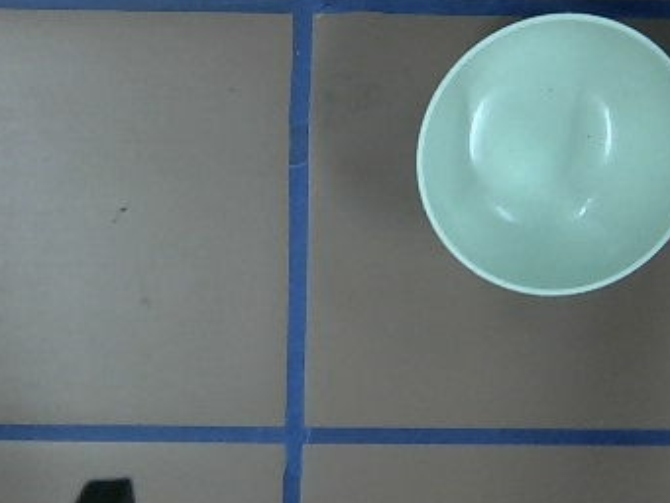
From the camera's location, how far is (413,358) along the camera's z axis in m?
0.510

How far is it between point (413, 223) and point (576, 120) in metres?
0.100

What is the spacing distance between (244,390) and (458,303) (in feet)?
0.418

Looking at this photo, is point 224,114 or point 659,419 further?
point 659,419

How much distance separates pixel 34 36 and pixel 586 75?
0.279 meters

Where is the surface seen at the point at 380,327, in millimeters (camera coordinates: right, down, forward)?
(25, 41, 504)

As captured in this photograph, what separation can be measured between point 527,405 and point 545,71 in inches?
7.40

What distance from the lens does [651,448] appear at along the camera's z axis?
529 millimetres

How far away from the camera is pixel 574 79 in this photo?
45.5 cm

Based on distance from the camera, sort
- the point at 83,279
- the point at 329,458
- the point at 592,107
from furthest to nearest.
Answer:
the point at 329,458, the point at 83,279, the point at 592,107

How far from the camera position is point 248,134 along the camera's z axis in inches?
18.57

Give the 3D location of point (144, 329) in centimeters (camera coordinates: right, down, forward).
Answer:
(-10.3, 4.2, 50.2)

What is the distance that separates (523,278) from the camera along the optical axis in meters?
0.443

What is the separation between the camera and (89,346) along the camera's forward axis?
0.503m

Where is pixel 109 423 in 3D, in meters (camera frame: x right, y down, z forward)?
(-0.125, 0.095, 0.517)

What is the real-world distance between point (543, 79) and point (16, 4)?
268mm

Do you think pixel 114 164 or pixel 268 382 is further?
pixel 268 382

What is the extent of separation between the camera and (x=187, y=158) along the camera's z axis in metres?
0.475

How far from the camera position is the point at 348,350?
50.8cm

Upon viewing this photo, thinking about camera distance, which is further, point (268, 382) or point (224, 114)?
point (268, 382)

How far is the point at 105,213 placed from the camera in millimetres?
482

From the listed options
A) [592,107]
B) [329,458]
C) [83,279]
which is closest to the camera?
[592,107]

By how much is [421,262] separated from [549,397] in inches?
4.25
